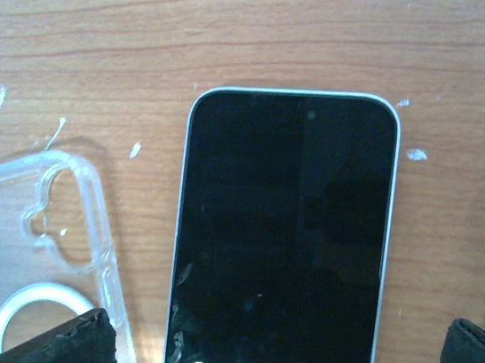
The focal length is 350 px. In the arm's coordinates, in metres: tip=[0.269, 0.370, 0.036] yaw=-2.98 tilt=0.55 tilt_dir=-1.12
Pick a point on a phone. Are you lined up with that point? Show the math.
Phone: at (288, 181)
Where the gripper would land: (290, 312)
Offset right in the image ≈ 0.000 m
Offset up in the image ≈ 0.044 m
Image right, in the arm's axes = (cos(yaw), sin(yaw)) = (cos(-2.98), sin(-2.98)) = (-0.987, -0.161)
Image up, in the arm's axes = (-sin(yaw), cos(yaw)) = (0.161, -0.987)
Move = offset right × image right + offset up × image up = 0.000 × (-0.987, -0.161) + 0.044 × (0.161, -0.987) = (0.007, -0.043) m
New position = tip + move = (0.269, 0.370) + (0.007, -0.043) = (0.276, 0.327) m
Distance to move = √(0.007² + (-0.043)²) = 0.044 m
Lined up (within 0.02 m)? 0.044 ≥ 0.02, so no
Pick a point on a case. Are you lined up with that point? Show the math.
Case: at (27, 255)
Where the gripper would land: (290, 312)
Offset right in the image ≈ -0.110 m
Offset up in the image ≈ 0.018 m
Image right, in the arm's axes = (cos(yaw), sin(yaw)) = (cos(-2.98), sin(-2.98)) = (-0.987, -0.161)
Image up, in the arm's axes = (-sin(yaw), cos(yaw)) = (0.161, -0.987)
Move = offset right × image right + offset up × image up = -0.110 × (-0.987, -0.161) + 0.018 × (0.161, -0.987) = (0.111, 0.000) m
New position = tip + move = (0.269, 0.370) + (0.111, 0.000) = (0.380, 0.370) m
Distance to move = √(0.111² + 0.000²) = 0.111 m
Lined up (within 0.02 m)? 0.111 ≥ 0.02, so no
